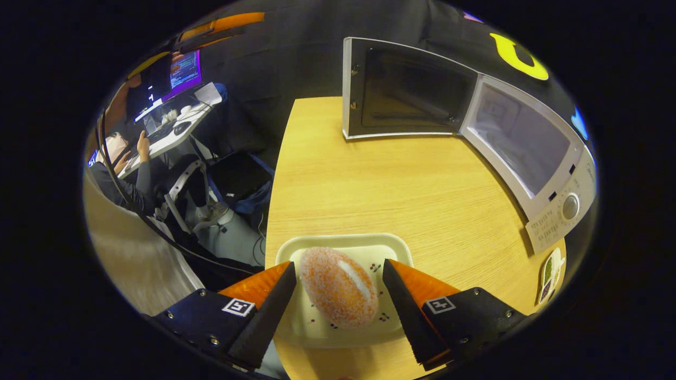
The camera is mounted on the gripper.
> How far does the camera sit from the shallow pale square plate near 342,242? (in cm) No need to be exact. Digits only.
19
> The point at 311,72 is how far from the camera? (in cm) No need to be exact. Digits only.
78
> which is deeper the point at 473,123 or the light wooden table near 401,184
point at 473,123
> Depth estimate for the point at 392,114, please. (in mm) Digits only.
288
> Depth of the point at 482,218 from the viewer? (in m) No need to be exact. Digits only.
0.20
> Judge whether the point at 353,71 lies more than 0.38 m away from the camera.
No.
